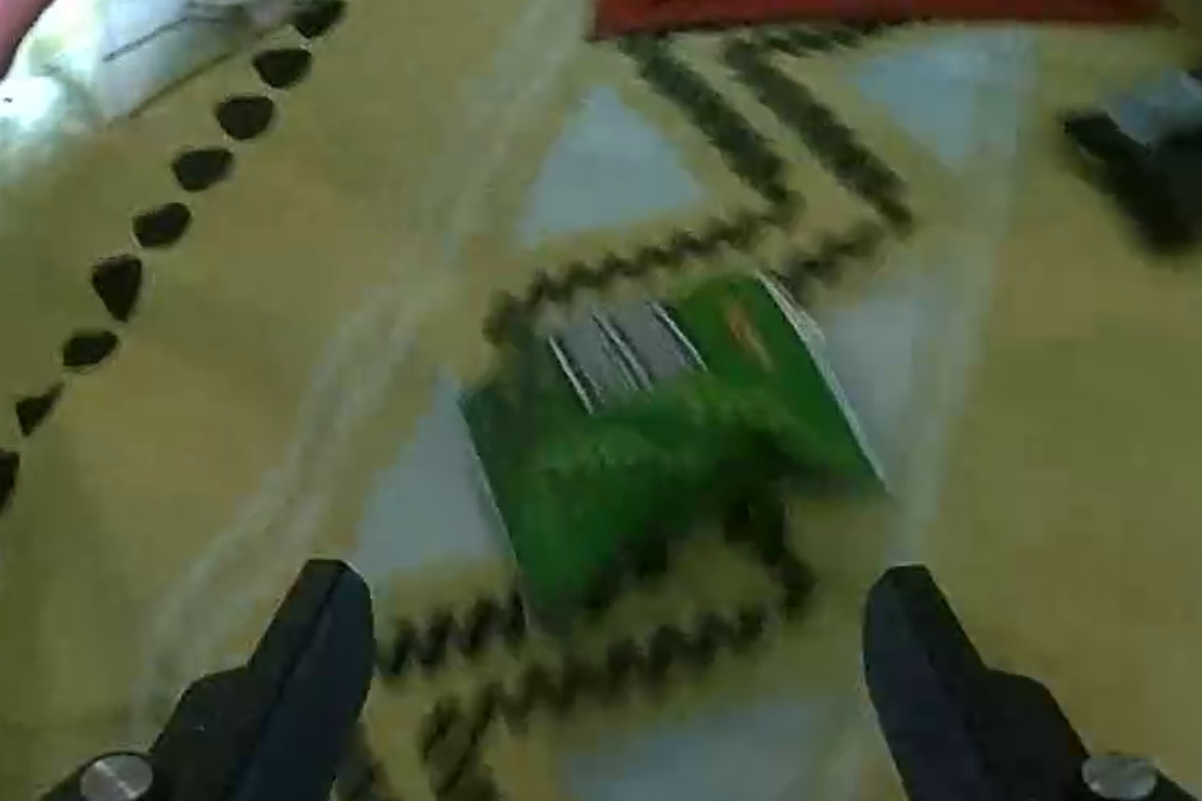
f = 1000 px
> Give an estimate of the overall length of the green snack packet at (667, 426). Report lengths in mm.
roughly 53 mm
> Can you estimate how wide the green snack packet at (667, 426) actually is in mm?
roughly 38 mm
